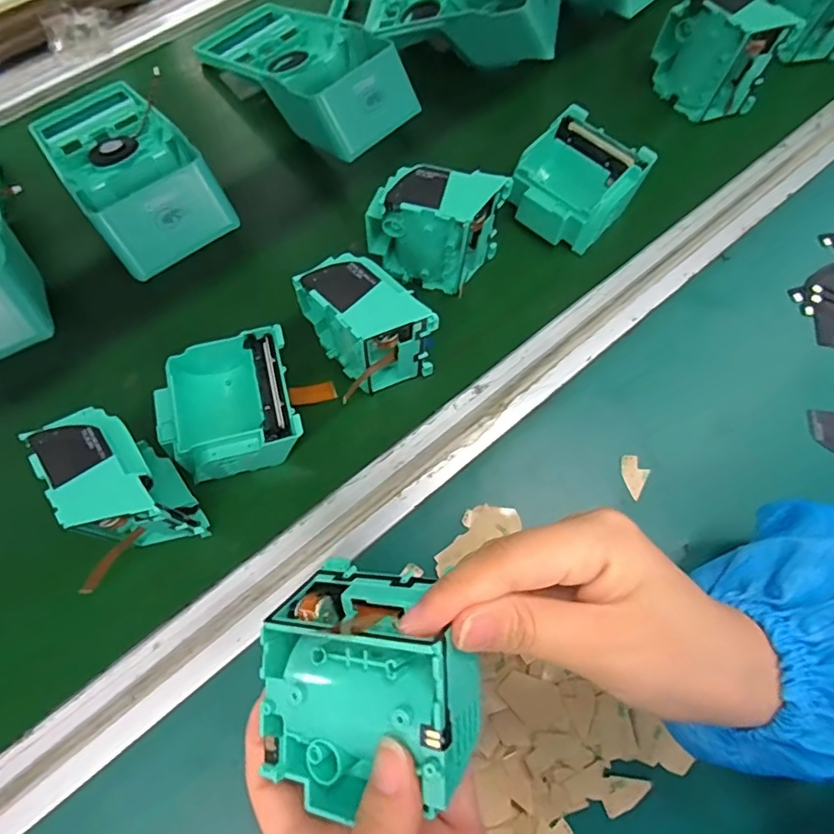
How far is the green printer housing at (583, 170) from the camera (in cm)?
39.0
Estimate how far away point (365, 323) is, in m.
0.31
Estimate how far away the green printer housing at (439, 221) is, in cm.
35.5
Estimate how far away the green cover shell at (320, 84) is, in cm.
41.8
